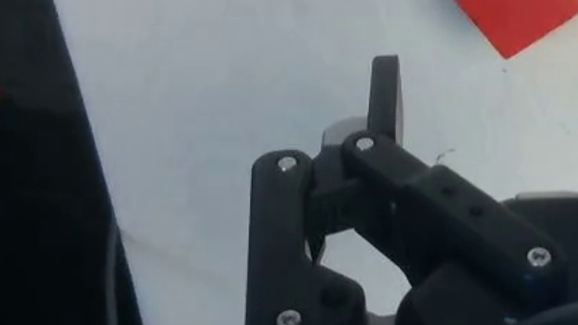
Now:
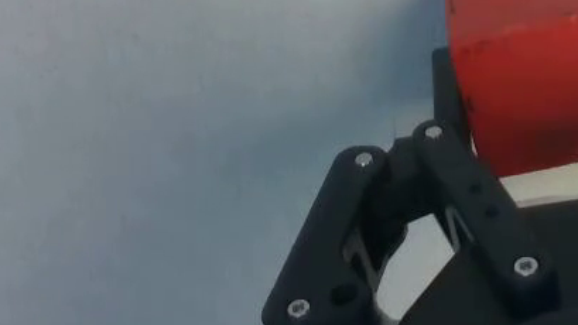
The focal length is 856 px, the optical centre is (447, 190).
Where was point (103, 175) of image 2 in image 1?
[292, 60]
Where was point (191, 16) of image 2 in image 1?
out of view
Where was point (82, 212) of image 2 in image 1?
[279, 83]
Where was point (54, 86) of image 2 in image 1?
[268, 3]
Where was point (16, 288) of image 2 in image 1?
[239, 133]
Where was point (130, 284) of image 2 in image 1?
[304, 134]
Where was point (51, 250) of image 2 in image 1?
[260, 108]
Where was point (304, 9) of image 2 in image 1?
out of view
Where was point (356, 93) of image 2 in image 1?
[437, 9]
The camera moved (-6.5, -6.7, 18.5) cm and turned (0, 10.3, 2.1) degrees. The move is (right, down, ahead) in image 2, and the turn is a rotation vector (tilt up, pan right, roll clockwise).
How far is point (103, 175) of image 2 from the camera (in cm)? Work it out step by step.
Same point in image 1: (292, 60)
Lens distortion: small
Without the rotation = (292, 60) rotated by (0, -10.3, -2.1) degrees = (121, 62)
Disparity in y = 62 − 175 = -113 px
Pixels from centre = 62 − 190 = -128 px
Depth = (focal length × move down − pixels from centre × move ahead) ÷ disparity = (856 × (-6.7) − (-128) × 18.5) ÷ (-113) = (-5735.2 − (-2368)) ÷ (-113) = -3367.2 ÷ (-113) = 29.8 cm
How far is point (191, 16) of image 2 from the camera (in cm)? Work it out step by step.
Same point in image 1: out of view, so can't triangulate
Estimated depth ≈ 26.9 cm
